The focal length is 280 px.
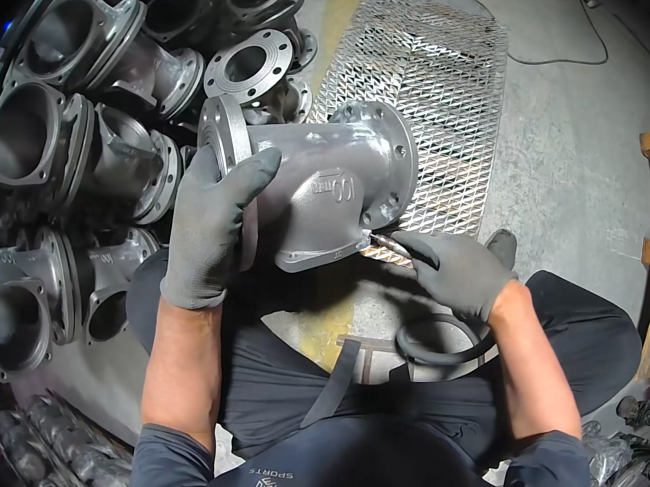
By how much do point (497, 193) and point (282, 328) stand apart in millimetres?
721

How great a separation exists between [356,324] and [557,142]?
856 mm

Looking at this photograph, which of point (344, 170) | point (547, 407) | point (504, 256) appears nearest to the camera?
point (547, 407)

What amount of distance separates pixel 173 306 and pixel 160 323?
32 mm

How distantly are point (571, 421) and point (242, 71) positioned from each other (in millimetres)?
864

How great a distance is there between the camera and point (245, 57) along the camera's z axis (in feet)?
1.767

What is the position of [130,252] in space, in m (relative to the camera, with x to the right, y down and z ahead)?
(-0.448, 0.014, 0.530)

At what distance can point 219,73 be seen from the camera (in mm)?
530

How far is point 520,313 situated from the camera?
0.760 ft

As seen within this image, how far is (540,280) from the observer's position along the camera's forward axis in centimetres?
48.0

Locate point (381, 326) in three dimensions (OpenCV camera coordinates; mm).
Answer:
(147, 222, 718)

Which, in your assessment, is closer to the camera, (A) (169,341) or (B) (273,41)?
(A) (169,341)

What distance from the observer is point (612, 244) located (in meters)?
0.595

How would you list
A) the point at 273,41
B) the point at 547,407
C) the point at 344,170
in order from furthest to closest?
the point at 273,41, the point at 344,170, the point at 547,407

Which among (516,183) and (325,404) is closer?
(325,404)

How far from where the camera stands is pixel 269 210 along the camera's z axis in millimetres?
309

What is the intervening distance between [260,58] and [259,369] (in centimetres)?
61.2

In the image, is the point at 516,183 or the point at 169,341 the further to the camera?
the point at 516,183

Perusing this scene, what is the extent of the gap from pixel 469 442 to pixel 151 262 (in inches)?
19.45

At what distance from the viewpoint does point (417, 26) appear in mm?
500

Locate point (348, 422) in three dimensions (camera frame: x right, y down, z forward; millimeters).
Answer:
(20, 217, 291)

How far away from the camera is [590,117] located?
0.599 meters

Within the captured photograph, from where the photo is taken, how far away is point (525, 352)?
0.715ft
